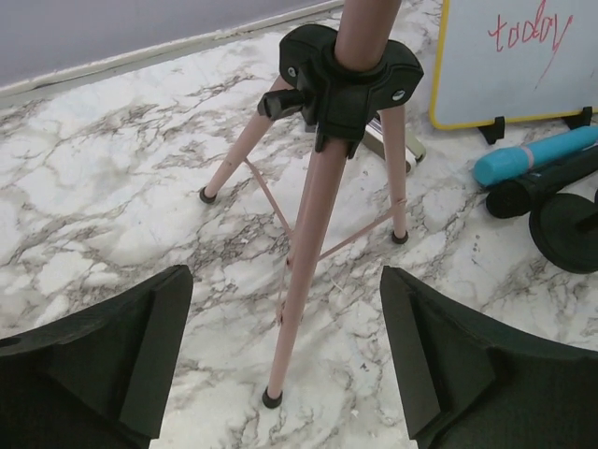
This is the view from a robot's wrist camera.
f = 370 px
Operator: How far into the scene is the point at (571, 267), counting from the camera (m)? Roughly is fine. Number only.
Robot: 0.46
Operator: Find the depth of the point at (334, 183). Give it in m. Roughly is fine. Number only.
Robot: 0.17
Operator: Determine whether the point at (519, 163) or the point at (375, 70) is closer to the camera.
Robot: point at (375, 70)
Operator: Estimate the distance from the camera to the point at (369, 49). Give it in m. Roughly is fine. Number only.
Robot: 0.14
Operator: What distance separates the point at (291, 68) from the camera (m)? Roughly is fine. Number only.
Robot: 0.16
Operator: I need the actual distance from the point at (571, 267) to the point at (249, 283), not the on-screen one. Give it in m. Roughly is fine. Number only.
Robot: 0.41
